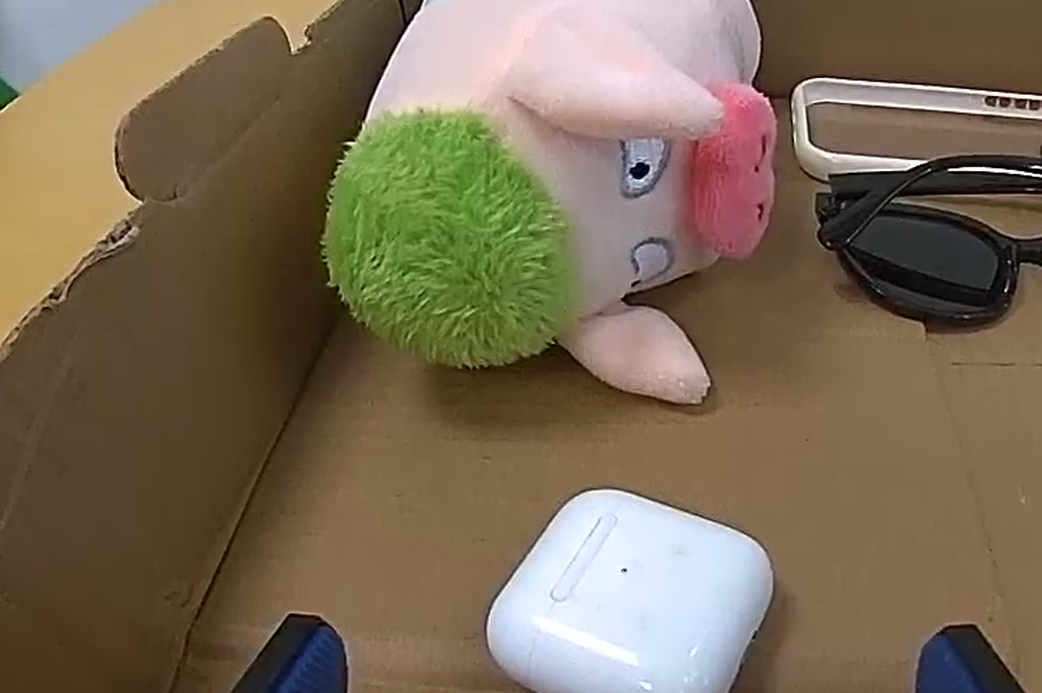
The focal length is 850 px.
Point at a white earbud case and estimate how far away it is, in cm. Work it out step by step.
Position in the image: (634, 610)
Edge pixels: (524, 558), (743, 663)
Span in pixels = √((743 − 524)² + (663 − 558)²) = 243 px
Real span ≈ 4.0 cm
Depth = focal length × real span / span in pixels = 850 × 4.0 / 243 = 14.0 cm
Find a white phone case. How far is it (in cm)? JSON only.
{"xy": [978, 121], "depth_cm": 31.2}
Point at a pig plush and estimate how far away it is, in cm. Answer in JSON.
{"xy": [549, 180], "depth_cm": 16.8}
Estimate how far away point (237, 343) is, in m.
0.182
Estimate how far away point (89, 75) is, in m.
0.489
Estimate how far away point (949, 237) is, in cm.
24.1
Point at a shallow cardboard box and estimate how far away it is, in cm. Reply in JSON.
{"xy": [67, 388], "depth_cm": 12.4}
